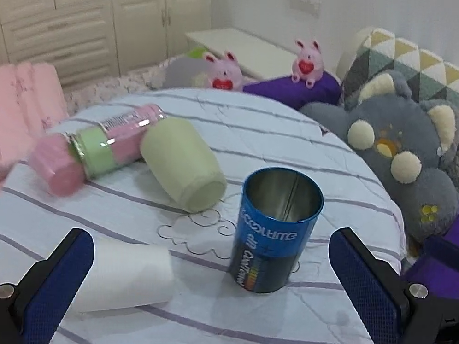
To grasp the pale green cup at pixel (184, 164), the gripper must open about 73 mm.
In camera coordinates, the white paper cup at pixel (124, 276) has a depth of 204 mm.
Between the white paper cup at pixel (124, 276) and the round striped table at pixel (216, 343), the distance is 100 mm.
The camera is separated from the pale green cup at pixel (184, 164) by 312 mm.
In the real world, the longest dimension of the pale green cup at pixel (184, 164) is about 122 mm.
